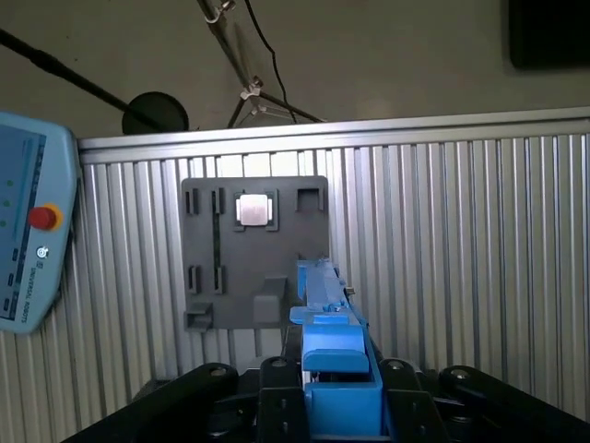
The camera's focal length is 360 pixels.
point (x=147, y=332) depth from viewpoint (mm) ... 528
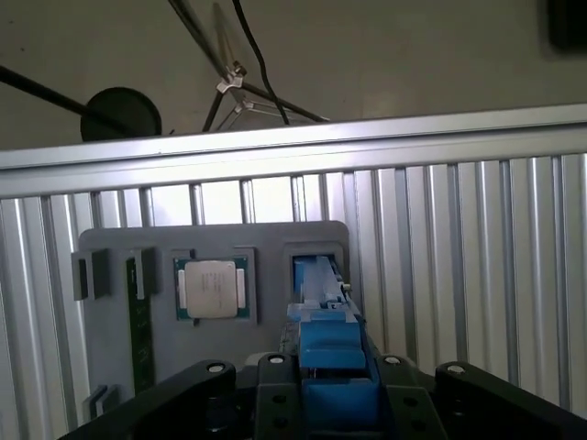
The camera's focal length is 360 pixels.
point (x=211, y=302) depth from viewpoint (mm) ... 261
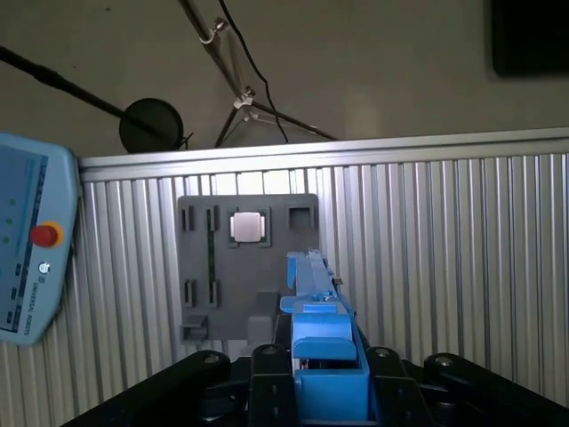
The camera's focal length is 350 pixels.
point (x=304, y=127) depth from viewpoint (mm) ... 1140
